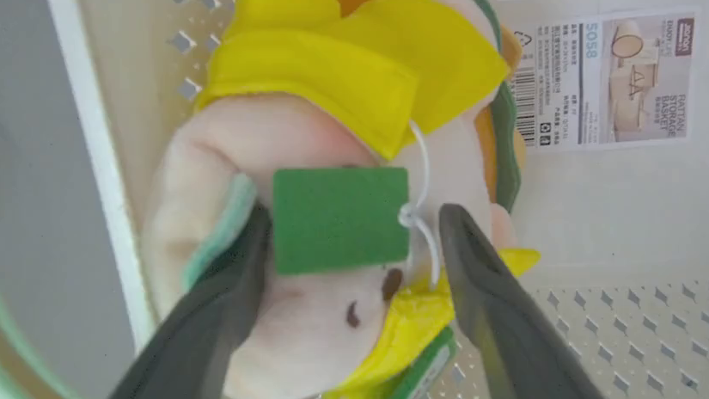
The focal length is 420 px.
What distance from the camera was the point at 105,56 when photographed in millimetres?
100

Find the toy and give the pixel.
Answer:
(327, 73)

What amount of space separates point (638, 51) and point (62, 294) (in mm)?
391

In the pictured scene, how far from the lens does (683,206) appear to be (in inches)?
8.02

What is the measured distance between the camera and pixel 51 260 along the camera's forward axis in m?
0.30

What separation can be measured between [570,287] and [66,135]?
1.029 ft

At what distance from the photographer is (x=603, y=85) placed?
0.644ft

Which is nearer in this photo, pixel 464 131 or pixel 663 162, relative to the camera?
pixel 464 131

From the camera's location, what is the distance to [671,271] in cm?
20.9

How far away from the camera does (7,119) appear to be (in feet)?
0.91

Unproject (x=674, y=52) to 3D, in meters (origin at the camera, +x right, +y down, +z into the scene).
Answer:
(0.148, -0.068, 0.187)

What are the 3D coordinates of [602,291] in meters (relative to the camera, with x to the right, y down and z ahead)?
(0.127, 0.047, 0.212)

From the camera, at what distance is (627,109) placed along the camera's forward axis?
19.7 centimetres

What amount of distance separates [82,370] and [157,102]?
308 millimetres

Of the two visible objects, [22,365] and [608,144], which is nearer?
[22,365]

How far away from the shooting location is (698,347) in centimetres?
17.7

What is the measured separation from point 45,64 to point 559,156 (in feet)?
1.00

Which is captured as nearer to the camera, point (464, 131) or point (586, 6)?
point (464, 131)
